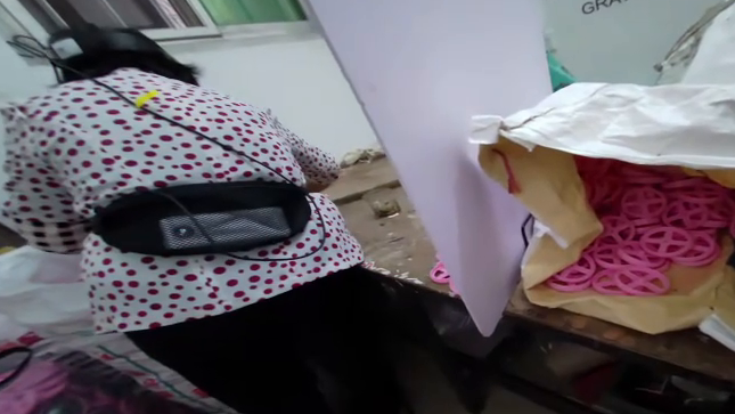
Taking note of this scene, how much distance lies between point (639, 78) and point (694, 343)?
4.530 ft

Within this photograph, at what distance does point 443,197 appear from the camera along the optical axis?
1.145ft

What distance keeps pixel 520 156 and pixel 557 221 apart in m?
0.108

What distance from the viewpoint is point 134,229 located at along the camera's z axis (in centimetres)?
60.9

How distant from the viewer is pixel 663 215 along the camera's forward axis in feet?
1.479

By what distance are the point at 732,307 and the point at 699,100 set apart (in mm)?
252

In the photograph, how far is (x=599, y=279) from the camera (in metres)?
0.422

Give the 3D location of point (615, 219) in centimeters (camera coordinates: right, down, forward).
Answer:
(37.9, 2.2, 48.2)

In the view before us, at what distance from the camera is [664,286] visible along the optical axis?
0.352 meters

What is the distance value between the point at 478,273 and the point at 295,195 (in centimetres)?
43.0

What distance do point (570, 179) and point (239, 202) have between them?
491mm

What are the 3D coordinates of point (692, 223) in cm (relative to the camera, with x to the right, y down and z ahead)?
(46.4, 2.7, 41.7)

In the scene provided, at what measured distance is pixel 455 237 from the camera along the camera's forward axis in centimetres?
35.7

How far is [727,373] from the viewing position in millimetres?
234

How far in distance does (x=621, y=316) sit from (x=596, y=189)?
295mm

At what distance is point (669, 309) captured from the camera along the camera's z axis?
0.307m

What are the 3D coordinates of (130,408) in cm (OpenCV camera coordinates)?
(-52.3, 62.1, 99.6)

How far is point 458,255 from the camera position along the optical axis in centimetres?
35.6
